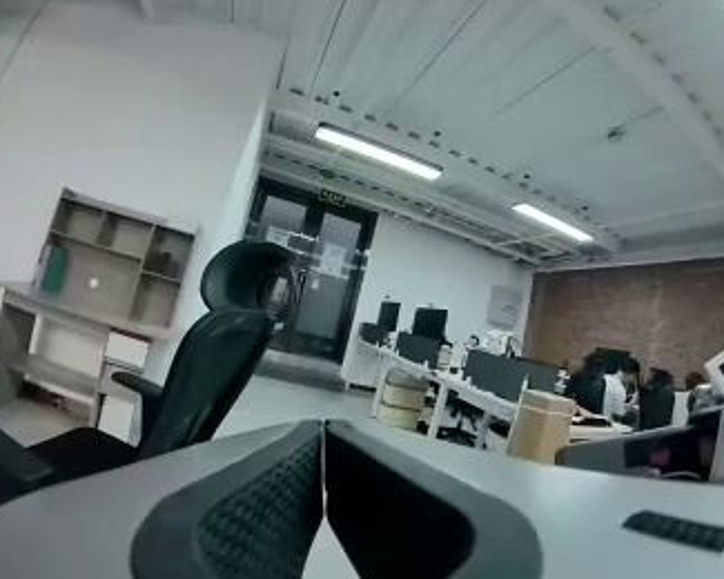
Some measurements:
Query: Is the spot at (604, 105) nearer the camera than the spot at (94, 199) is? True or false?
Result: False
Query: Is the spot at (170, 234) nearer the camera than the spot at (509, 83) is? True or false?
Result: True
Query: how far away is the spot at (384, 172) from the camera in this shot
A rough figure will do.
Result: The camera is 3.9 metres from the spot at (384, 172).
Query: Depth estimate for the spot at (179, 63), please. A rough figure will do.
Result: I'd say 1.8 metres.
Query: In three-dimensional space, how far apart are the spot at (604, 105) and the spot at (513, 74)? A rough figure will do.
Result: 0.8 metres or so.
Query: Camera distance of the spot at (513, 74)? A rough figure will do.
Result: Close to 2.0 metres.
